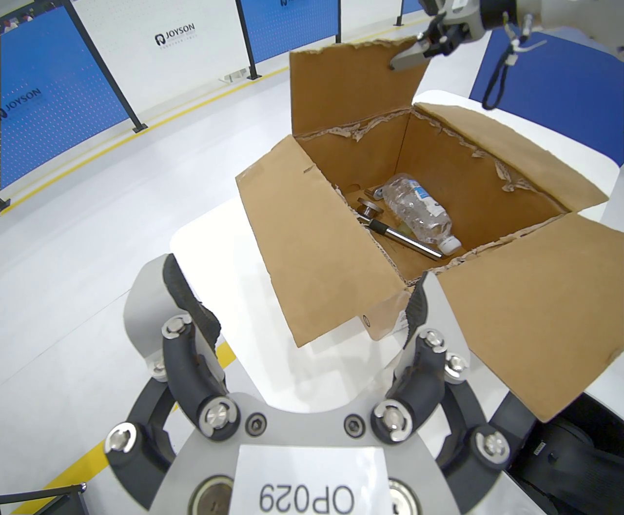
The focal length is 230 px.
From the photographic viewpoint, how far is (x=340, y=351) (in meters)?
0.325

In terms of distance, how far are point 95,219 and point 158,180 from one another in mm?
496

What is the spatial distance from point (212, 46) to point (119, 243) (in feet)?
7.273

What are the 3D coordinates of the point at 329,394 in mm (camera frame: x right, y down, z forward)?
(35, 170, 295)

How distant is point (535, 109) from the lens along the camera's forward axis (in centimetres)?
77.1

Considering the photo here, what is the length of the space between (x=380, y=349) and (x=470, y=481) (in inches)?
10.37

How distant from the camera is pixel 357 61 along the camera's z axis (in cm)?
30.3

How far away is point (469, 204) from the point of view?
362 millimetres

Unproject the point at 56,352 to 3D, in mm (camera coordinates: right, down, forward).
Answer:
(-1174, 433, 1020)

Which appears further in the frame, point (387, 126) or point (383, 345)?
point (387, 126)

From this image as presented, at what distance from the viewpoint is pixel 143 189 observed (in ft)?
5.369

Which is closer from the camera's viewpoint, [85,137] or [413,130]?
[413,130]

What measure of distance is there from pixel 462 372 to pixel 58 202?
102.24 inches

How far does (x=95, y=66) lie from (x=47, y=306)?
197.0cm

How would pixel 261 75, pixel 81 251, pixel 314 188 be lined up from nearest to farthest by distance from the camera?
pixel 314 188 < pixel 81 251 < pixel 261 75

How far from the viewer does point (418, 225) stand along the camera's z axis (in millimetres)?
406

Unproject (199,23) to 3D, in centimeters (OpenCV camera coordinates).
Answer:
(-96.5, -222.4, 200.3)

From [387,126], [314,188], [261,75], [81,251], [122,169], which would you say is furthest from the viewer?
[261,75]

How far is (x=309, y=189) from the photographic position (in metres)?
0.298

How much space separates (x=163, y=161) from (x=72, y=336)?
4.535ft

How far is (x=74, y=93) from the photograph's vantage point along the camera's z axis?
175.1 centimetres

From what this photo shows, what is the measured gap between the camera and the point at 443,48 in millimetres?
276

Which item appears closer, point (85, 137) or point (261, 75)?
point (85, 137)
